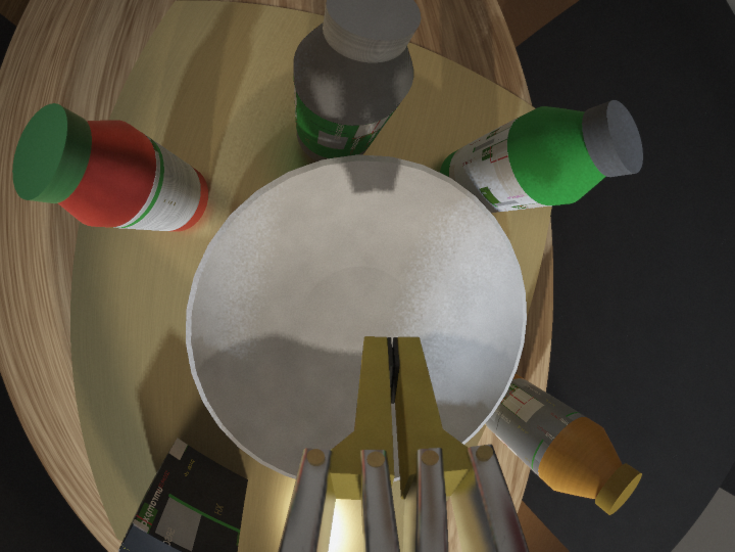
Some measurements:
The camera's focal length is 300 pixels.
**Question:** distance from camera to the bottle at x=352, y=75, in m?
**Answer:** 0.085 m

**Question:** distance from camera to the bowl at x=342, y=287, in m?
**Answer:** 0.185 m

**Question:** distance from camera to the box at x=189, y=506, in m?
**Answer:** 0.126 m

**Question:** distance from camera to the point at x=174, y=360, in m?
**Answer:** 0.170 m

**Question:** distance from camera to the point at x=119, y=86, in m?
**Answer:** 0.137 m

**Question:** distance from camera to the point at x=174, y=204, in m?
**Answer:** 0.120 m

